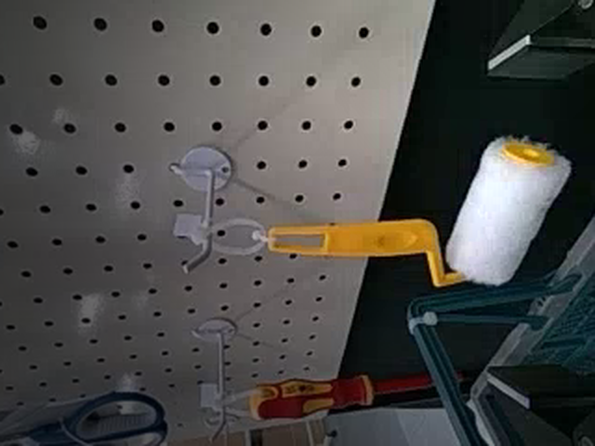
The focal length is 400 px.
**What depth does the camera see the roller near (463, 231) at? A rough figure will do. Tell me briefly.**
It's about 239 mm away.

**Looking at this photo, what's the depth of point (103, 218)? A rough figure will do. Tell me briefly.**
That's 277 mm.

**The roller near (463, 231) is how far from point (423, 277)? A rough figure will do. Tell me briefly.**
I'd say 183 mm.

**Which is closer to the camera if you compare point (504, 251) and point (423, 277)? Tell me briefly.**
Point (504, 251) is closer.

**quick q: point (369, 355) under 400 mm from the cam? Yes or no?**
No.

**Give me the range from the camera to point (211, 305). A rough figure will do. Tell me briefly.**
Depth: 353 mm.

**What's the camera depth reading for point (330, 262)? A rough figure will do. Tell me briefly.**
Its depth is about 348 mm.

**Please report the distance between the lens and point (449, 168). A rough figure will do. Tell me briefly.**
Maybe 326 mm.

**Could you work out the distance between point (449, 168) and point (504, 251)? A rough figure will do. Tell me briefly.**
About 114 mm, straight-line.

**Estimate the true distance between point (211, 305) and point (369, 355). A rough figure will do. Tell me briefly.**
roughly 234 mm

